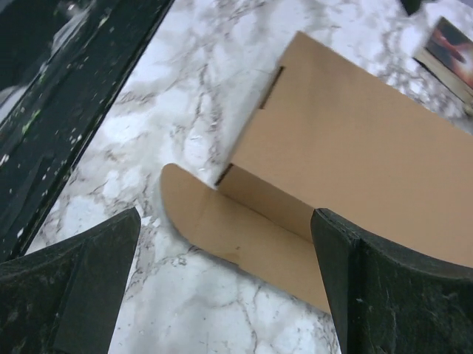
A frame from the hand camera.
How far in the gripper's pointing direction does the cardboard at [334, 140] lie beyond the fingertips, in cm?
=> Around 11.4 cm.
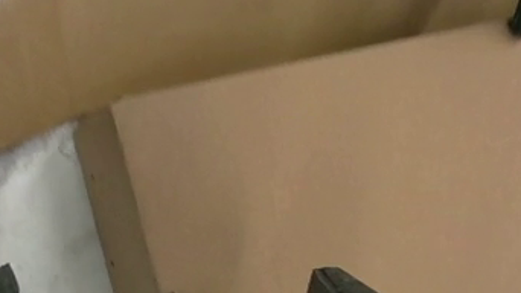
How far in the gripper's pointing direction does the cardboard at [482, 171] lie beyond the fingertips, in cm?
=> Around 7.2 cm.
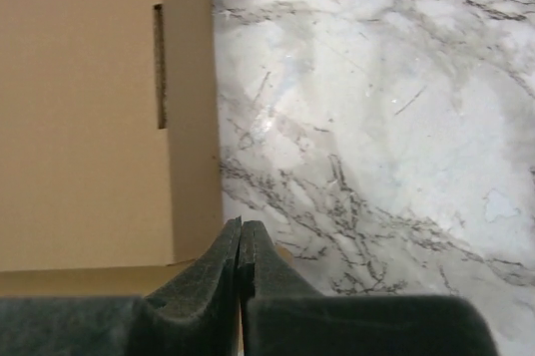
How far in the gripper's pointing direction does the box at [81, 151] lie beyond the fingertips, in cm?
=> Around 5.1 cm.
